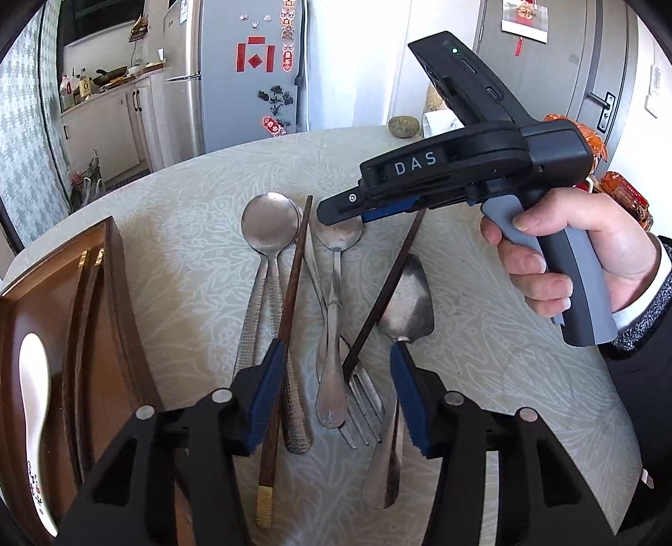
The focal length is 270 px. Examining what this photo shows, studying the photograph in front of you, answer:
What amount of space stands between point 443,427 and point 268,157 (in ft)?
1.144

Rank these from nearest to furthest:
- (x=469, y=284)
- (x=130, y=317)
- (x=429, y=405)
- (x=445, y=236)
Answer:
(x=429, y=405)
(x=130, y=317)
(x=469, y=284)
(x=445, y=236)

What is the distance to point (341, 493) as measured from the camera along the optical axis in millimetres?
92

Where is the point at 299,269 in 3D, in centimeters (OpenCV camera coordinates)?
(-2.5, -0.3, 17.8)

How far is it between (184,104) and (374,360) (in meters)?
0.863

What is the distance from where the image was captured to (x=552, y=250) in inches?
4.31

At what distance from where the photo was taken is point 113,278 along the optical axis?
0.433 ft

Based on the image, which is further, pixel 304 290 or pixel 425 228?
pixel 425 228

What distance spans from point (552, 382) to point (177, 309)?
0.269m

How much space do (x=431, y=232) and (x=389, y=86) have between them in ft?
2.671

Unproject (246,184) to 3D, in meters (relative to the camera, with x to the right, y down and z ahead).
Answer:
(-0.098, -0.097, 0.269)

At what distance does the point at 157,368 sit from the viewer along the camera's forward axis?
123 mm

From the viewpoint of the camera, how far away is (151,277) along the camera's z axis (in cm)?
16.8

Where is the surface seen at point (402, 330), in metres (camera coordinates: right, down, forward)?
(0.040, 0.034, 0.154)

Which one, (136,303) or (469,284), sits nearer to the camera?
(136,303)

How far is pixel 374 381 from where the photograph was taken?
0.135m

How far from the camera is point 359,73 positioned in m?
0.647

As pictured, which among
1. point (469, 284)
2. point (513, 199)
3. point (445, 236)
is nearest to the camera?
point (513, 199)

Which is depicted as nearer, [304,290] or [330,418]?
[330,418]

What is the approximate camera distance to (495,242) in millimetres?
132

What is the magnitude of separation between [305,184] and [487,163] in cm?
21.4

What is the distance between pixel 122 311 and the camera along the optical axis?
0.123 m

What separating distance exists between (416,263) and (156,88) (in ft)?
3.885
